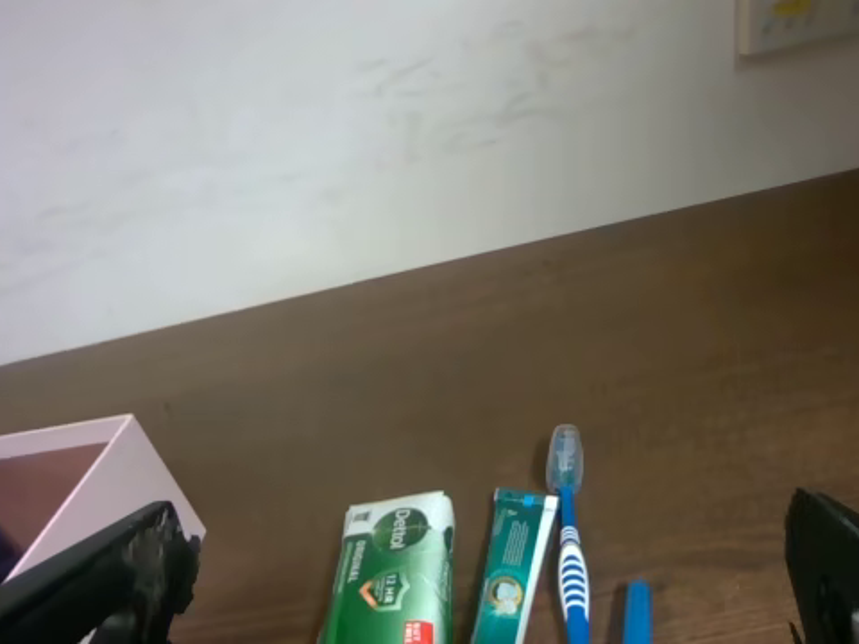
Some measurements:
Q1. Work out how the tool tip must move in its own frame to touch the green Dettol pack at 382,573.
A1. Left by 36 mm, down by 139 mm, forward by 116 mm

